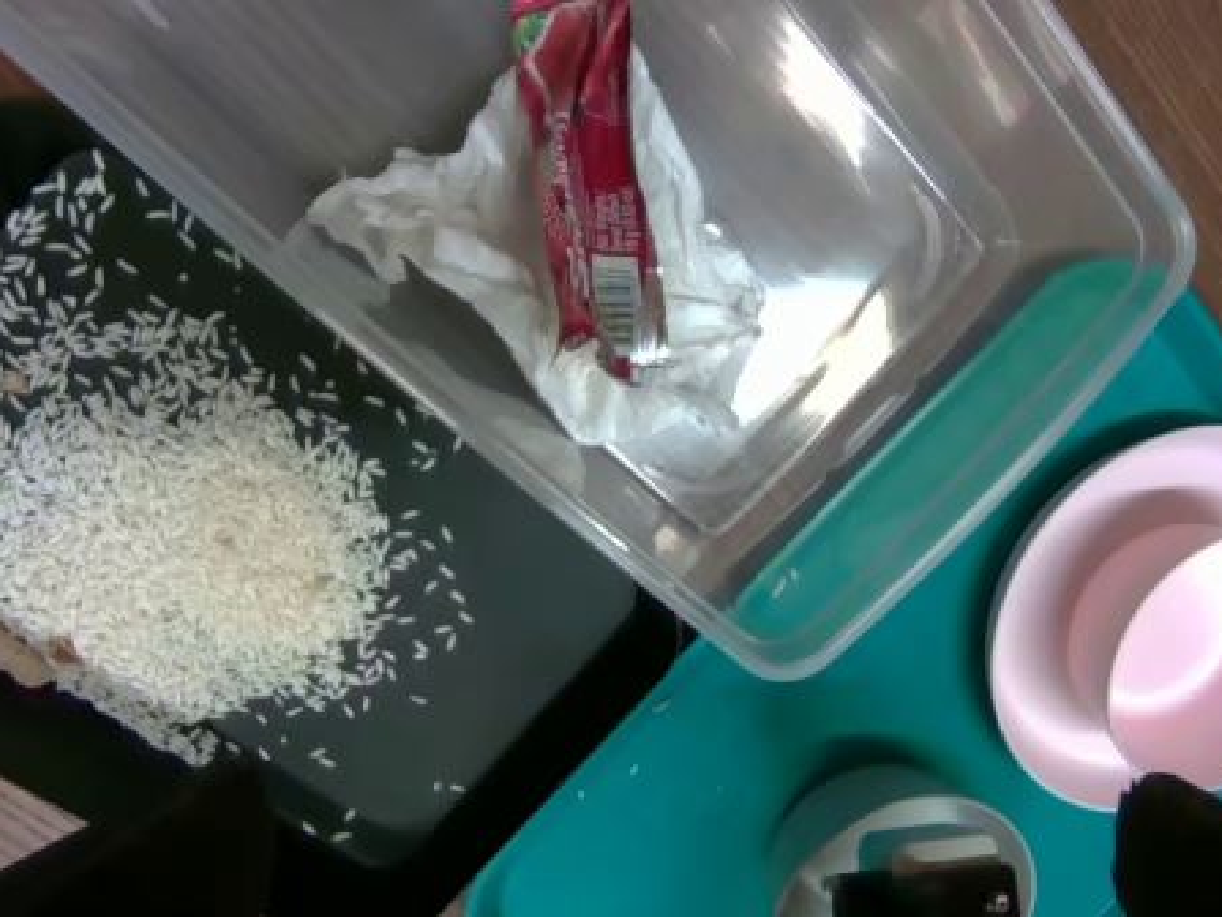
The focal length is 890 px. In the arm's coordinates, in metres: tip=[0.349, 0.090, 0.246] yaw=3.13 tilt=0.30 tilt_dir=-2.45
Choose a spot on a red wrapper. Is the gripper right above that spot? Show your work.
Red wrapper: pixel (601, 298)
Going straight down, the gripper lands at: (547, 430)
Gap right in the picture ≈ 0.017 m
Gap up in the picture ≈ 0.044 m
Picture right, in the arm's axes = (cos(yaw), sin(yaw)) = (cos(3.13), sin(3.13)) = (-1.000, 0.012)
Picture up, in the arm's axes = (-sin(yaw), cos(yaw)) = (-0.012, -1.000)
Move = gap right × picture right + gap up × picture up = 0.017 × (-1.000, 0.012) + 0.044 × (-0.012, -1.000) = (-0.018, -0.044) m
New position = tip + move = (0.349, 0.090) + (-0.018, -0.044) = (0.331, 0.046) m
Distance to move = √((-0.018)² + (-0.044)²) = 0.048 m
Lined up (within 0.02 m)? 0.048 ≥ 0.02, so no
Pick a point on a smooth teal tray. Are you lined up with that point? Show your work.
Smooth teal tray: pixel (626, 891)
Going straight down, the gripper lands at: (547, 430)
Gap right in the picture ≈ 0.029 m
Gap up in the picture ≈ -0.217 m
Picture right, in the arm's axes = (cos(yaw), sin(yaw)) = (cos(3.13), sin(3.13)) = (-1.000, 0.012)
Picture up, in the arm's axes = (-sin(yaw), cos(yaw)) = (-0.012, -1.000)
Move = gap right × picture right + gap up × picture up = 0.029 × (-1.000, 0.012) + (-0.217) × (-0.012, -1.000) = (-0.026, 0.217) m
New position = tip + move = (0.349, 0.090) + (-0.026, 0.217) = (0.323, 0.307) m
Distance to move = √((-0.026)² + 0.217²) = 0.219 m
Lined up (within 0.02 m)? 0.219 ≥ 0.02, so no
